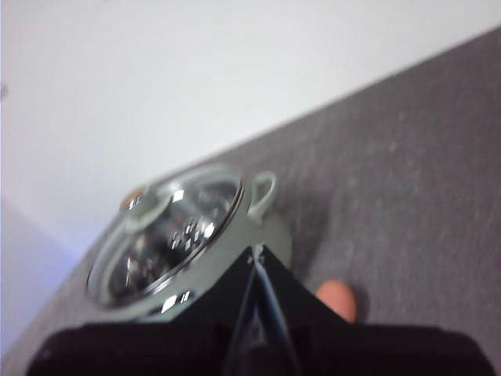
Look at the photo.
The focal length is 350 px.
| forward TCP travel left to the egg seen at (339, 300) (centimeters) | 16.5 |
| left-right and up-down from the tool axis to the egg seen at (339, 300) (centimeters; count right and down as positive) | (8.1, 15.5) |
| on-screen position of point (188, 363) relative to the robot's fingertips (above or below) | below |
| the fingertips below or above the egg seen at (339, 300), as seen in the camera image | above |
